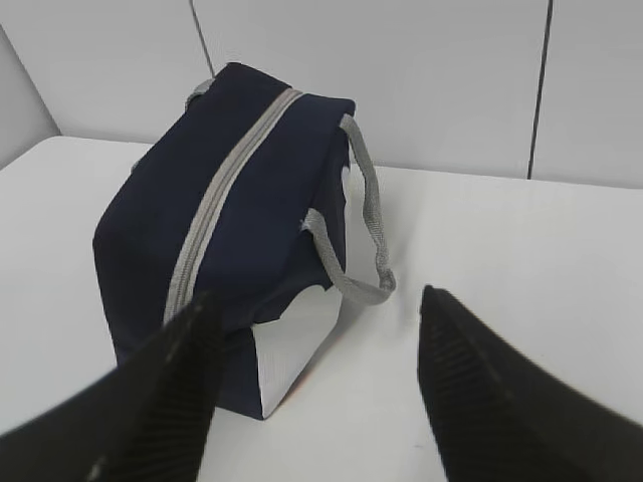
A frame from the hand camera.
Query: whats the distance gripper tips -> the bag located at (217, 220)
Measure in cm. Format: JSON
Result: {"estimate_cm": 19.9}
